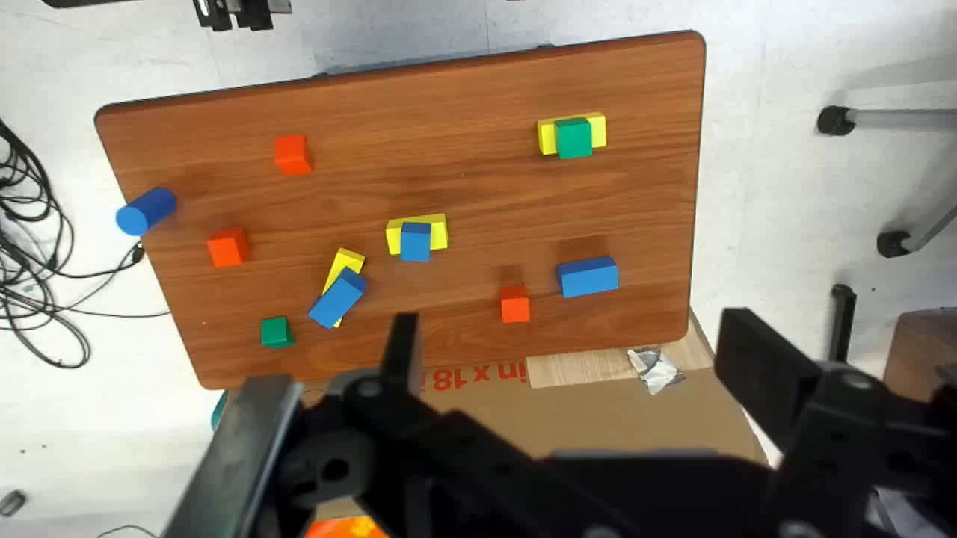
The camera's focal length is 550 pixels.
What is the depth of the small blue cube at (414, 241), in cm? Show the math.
Actual size: about 3.8 cm
Opposite edges: (414, 261), (416, 222)
Size in pixels = sqrt((416 - 414)^2 + (261 - 222)^2) = 39 px
Depth = focal length * actual size / size in pixels = 550 * 3.8 / 39 = 53.6 cm
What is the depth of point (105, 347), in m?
1.351
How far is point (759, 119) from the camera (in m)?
1.193
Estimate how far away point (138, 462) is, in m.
1.517
